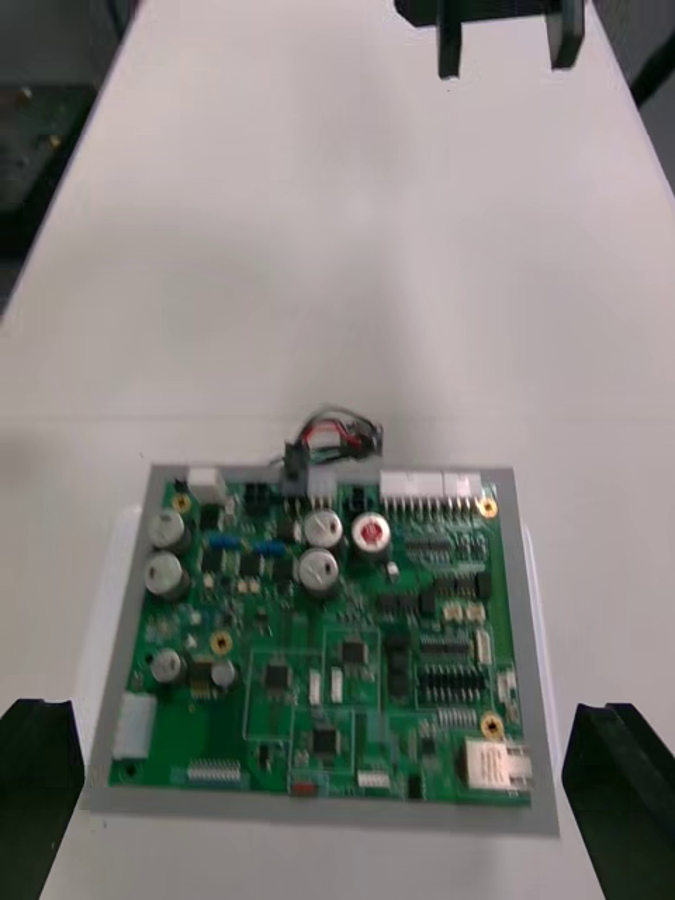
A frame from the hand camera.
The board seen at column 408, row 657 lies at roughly 24.6 cm from the camera.
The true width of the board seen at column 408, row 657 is 17.2 cm.
